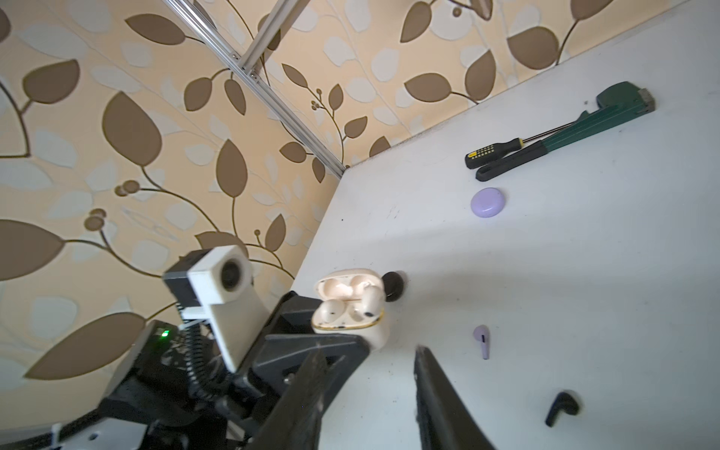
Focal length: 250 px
> Going left to right through the image, is the screwdriver located at <496, 150> the first of the white earbud located at <373, 294> and the screwdriver located at <496, 150> you would count?
no
> If I want to set a napkin beside the white earbud located at <373, 294> on the side facing the screwdriver located at <496, 150>, which side of the white earbud located at <373, 294> is that in the image, right or left?
right
> Suppose the screwdriver located at <496, 150> and the white earbud located at <373, 294> were shifted, keeping their distances from the camera, so it looked straight through both. Which would be in front, the white earbud located at <373, 294> or the screwdriver located at <496, 150>?
the white earbud
> Which would a lidar pulse from the camera bounce back from later: the screwdriver located at <496, 150> or the white earbud located at <373, 294>?
the screwdriver
